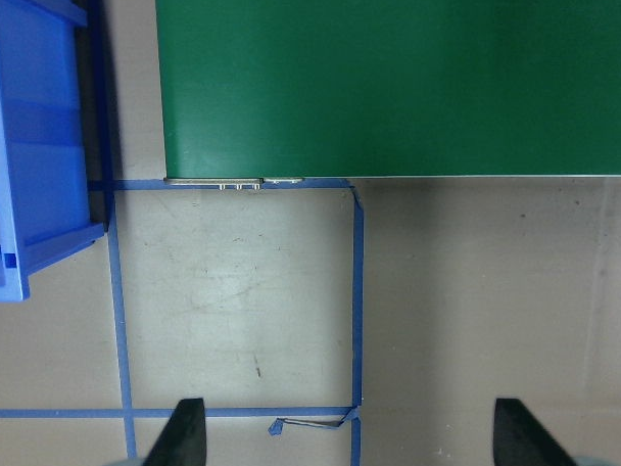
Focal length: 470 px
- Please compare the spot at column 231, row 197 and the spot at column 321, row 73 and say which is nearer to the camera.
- The spot at column 321, row 73.
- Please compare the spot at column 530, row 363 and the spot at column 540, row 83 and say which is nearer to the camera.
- The spot at column 540, row 83.
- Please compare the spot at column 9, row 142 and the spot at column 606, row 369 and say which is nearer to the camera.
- The spot at column 9, row 142.
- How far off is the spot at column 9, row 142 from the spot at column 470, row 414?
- 19.2 inches.
